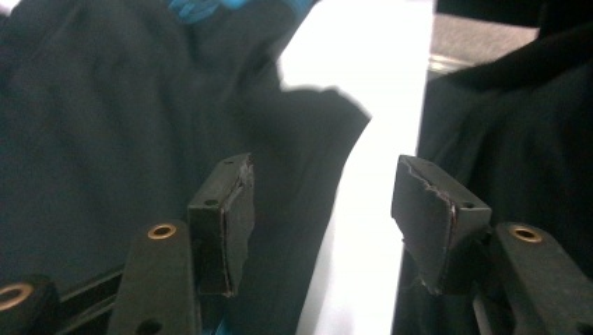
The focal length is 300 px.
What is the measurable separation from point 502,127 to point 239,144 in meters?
0.210

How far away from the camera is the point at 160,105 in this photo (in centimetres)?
22.7

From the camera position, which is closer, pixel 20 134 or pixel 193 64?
pixel 20 134

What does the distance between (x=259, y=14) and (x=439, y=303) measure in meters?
0.291

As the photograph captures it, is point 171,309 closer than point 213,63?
Yes

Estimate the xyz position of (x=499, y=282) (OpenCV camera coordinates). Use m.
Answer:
(0.043, 0.024, 0.063)

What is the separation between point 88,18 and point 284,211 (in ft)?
0.890

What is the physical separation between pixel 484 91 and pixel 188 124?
0.990 feet

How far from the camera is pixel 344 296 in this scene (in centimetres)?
15.8

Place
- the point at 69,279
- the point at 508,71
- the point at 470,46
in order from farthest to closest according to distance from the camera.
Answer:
the point at 470,46, the point at 508,71, the point at 69,279

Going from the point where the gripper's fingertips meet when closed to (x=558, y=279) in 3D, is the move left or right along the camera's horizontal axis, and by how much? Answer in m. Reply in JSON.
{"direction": "right", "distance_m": 0.038}

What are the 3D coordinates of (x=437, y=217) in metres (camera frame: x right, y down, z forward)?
(0.036, 0.013, 0.079)

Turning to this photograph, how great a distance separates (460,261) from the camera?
0.074m

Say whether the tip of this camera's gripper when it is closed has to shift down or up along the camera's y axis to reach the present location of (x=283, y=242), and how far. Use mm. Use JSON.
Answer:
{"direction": "down", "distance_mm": 35}

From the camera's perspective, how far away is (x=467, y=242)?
0.239 ft

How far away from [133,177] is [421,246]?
0.176 m

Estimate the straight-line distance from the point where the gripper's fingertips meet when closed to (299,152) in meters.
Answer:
0.096

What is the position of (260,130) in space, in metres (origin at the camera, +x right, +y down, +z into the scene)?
(-0.026, -0.027, 0.217)

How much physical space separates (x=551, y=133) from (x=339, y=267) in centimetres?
18.4

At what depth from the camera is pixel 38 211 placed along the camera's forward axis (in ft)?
0.581

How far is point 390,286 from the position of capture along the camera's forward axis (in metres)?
0.161

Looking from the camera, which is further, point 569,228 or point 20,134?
point 20,134

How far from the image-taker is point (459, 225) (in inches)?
2.83

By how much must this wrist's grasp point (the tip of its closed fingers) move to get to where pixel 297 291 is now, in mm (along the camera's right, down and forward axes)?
(-9, 57, 45)

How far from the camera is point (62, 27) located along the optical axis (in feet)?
0.898

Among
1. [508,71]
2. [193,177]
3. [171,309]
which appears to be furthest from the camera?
[508,71]

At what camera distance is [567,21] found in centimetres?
32.3
